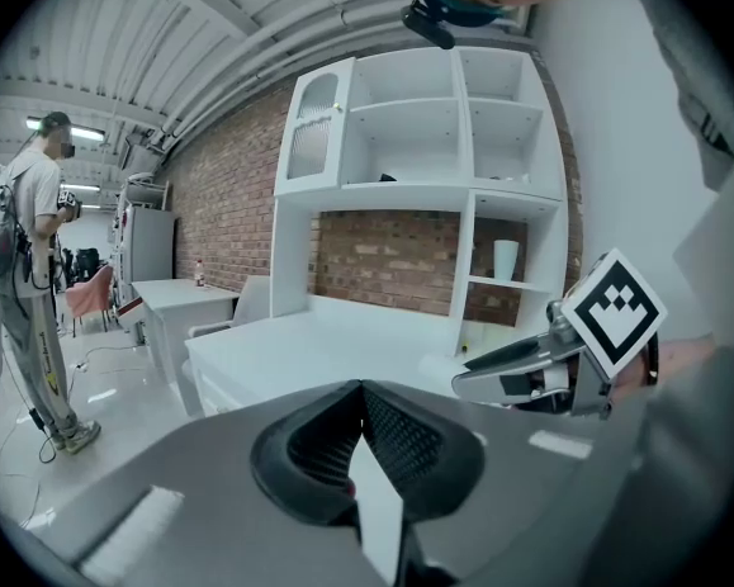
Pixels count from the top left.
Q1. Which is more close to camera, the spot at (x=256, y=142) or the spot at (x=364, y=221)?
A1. the spot at (x=364, y=221)

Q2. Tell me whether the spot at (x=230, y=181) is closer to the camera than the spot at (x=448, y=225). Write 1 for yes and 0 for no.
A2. 0

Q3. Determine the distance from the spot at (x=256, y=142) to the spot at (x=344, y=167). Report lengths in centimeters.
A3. 116.9 cm

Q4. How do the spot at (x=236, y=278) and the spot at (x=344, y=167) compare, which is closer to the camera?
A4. the spot at (x=344, y=167)

